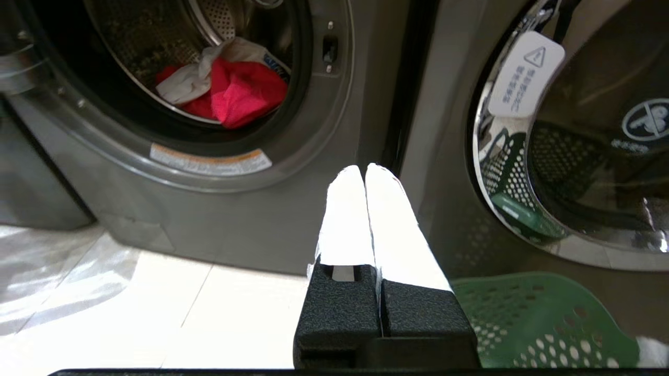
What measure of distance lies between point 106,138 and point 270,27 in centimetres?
56.2

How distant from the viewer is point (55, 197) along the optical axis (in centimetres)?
82.9

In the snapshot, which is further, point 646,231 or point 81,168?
point 81,168

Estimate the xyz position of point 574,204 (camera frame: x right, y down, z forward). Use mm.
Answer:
(358, 23, 499)

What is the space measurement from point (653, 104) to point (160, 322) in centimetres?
94.6

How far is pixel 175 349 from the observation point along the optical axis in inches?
28.86

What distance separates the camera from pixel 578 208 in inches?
19.85

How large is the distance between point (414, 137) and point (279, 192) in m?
0.27

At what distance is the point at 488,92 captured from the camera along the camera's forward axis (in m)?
0.40

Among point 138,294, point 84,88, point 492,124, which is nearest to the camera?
point 492,124

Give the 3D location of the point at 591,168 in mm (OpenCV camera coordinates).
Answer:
(347, -27, 450)

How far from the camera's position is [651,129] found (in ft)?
1.30

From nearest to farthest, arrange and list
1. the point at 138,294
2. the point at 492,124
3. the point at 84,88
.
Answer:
the point at 492,124 → the point at 84,88 → the point at 138,294

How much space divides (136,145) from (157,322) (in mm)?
411

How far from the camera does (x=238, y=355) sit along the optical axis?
730mm

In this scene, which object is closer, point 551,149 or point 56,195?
point 551,149

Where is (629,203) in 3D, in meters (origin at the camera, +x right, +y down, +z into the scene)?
(0.427, 0.022, 0.483)

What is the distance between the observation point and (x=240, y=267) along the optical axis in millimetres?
873

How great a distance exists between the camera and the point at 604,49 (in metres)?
0.34

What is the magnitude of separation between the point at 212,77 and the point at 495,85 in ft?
1.73

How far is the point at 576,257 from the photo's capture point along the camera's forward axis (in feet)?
1.80

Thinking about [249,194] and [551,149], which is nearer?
[551,149]

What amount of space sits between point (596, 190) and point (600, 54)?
213mm
